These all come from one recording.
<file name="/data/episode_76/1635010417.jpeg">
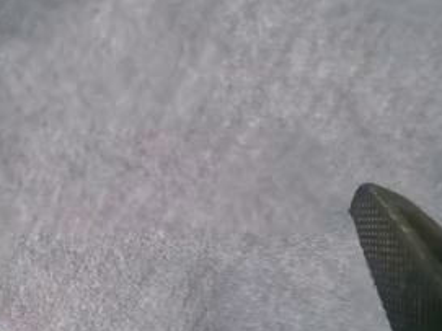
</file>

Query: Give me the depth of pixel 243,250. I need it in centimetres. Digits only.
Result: 23.9
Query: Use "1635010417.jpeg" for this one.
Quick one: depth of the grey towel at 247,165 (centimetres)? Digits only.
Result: 23.6
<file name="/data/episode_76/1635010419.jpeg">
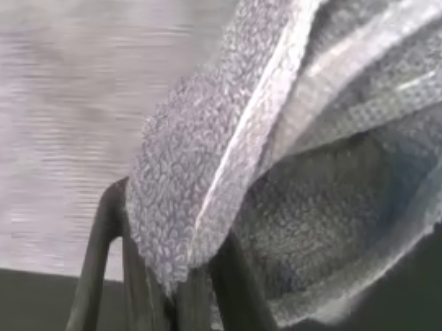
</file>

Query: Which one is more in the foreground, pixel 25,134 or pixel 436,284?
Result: pixel 25,134
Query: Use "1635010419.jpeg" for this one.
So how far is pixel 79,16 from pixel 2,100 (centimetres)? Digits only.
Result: 3.8
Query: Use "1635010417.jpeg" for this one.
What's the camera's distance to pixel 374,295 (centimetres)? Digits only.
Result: 23.6
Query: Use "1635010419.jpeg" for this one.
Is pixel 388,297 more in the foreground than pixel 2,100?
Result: nope
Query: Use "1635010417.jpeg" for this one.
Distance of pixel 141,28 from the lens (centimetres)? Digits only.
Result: 23.6
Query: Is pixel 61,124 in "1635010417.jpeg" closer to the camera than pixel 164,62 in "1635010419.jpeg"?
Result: nope
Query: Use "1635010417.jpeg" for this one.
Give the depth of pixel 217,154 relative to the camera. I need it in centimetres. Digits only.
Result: 23.7
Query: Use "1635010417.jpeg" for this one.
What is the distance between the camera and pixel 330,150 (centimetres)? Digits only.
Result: 23.3
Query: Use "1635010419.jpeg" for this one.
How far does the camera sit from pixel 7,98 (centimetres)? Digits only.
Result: 17.5
